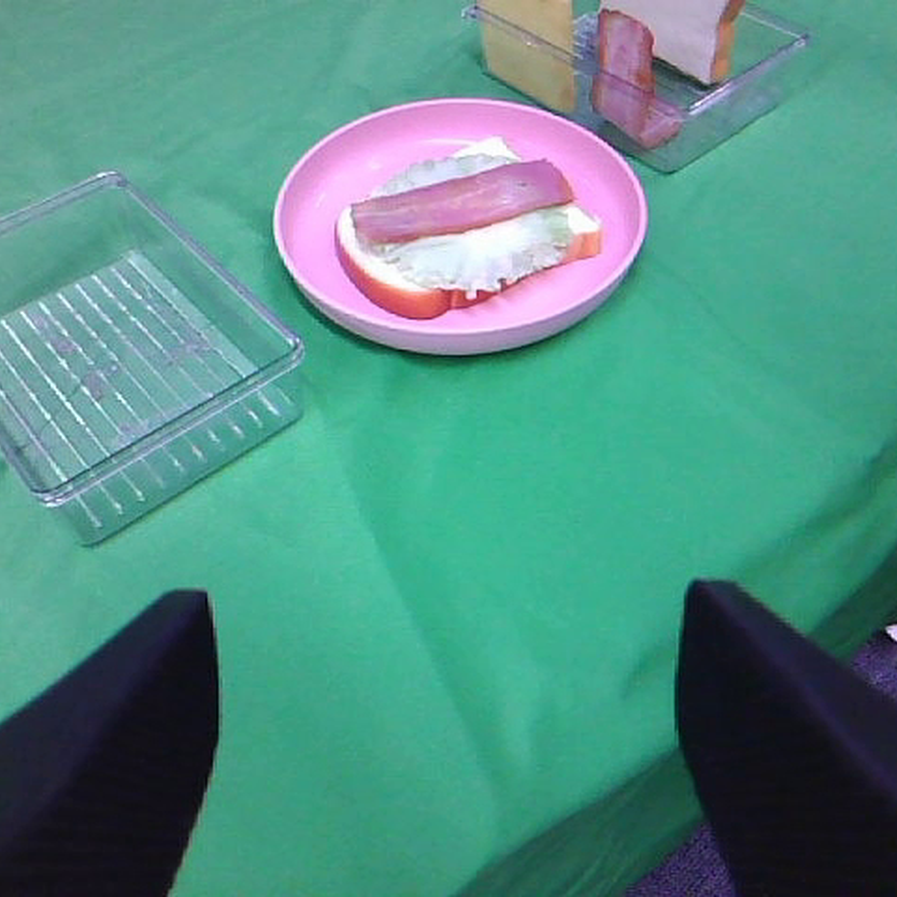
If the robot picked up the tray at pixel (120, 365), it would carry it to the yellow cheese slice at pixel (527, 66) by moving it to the right in the frame.
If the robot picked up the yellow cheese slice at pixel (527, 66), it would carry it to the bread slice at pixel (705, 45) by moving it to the right in the frame.
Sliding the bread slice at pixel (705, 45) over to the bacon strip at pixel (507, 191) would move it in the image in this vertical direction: down.
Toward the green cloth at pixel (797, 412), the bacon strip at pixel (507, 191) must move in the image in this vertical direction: down.
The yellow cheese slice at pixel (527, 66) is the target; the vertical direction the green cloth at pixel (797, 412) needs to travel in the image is up.
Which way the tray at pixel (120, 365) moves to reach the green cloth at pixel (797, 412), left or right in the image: right.
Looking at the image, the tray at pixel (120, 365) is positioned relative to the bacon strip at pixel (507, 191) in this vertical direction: down.
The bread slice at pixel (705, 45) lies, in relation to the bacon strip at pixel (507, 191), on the right side of it in the image.
